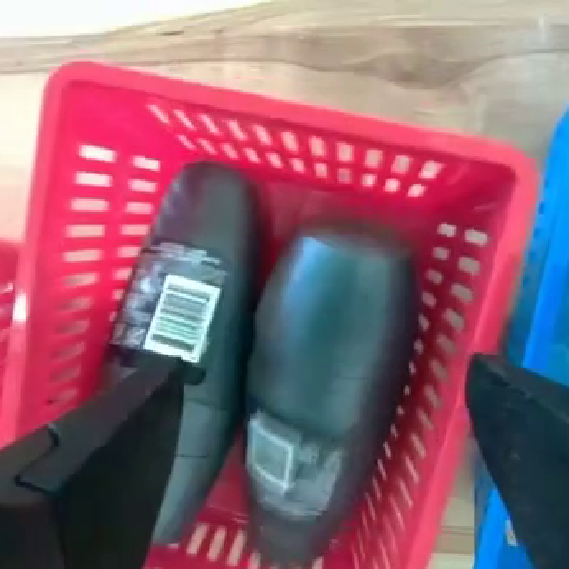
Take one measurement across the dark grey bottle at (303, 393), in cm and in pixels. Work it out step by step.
Actual span ≈ 4.1 cm
Edges: (248, 386), (395, 405)
Span in the image = sqrt((395 - 248)^2 + (405 - 386)^2) = 148 px
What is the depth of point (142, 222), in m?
0.169
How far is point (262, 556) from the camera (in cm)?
17.9
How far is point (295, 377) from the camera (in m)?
0.141
